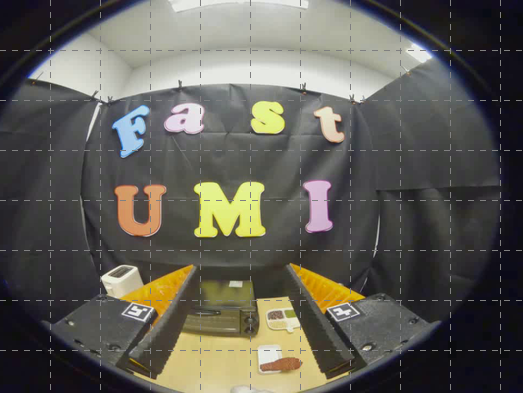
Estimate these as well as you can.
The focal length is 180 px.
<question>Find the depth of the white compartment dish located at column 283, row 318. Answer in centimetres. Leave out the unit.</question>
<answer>55.7</answer>
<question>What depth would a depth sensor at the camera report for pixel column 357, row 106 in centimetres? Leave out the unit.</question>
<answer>97.4</answer>
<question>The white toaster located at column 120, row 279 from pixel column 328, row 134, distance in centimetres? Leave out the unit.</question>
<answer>138.5</answer>
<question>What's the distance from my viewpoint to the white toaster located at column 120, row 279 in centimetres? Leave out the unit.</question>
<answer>48.6</answer>
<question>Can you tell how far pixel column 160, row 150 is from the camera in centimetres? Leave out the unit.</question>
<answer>80.4</answer>
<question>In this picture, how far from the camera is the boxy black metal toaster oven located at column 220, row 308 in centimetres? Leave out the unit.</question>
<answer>41.9</answer>
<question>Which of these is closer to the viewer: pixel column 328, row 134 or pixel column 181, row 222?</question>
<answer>pixel column 181, row 222</answer>
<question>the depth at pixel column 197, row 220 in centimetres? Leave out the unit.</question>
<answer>81.8</answer>
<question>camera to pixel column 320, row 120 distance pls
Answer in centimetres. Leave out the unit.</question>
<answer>93.9</answer>
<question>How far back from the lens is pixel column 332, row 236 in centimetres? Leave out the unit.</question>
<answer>90.6</answer>
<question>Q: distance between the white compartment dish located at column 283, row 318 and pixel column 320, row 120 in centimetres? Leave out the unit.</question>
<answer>121.3</answer>
